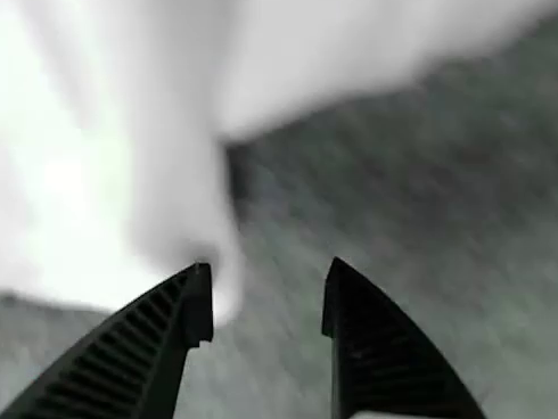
### Find the distance between the spot at pixel column 198, row 237 and the camera.
0.151m.

### distance camera the spot at pixel column 482, row 339
0.189m.

### What's the depth to the spot at pixel column 147, row 59?
0.122m.

### the spot at pixel column 82, row 210 further from lens than the spot at pixel column 322, row 272
Reply YES or NO.
NO.

### Can you tell if the spot at pixel column 329, row 199 is more than 0.06m away from the camera? Reply YES or NO.
YES.

### Tell me the distance from the camera to the spot at pixel column 329, row 122.
0.139m.

### How far is it from the spot at pixel column 322, row 272 over to the spot at pixel column 329, row 122?
0.050m.

